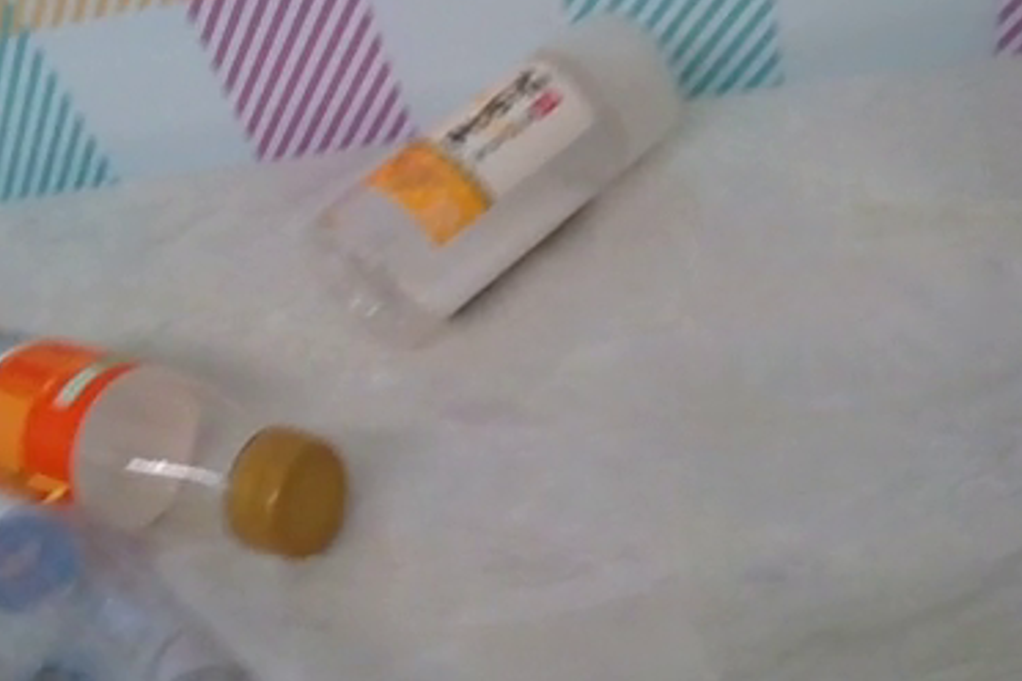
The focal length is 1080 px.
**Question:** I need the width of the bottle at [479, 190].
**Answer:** roughly 5 centimeters

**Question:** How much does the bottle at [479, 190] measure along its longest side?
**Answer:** roughly 16 centimeters

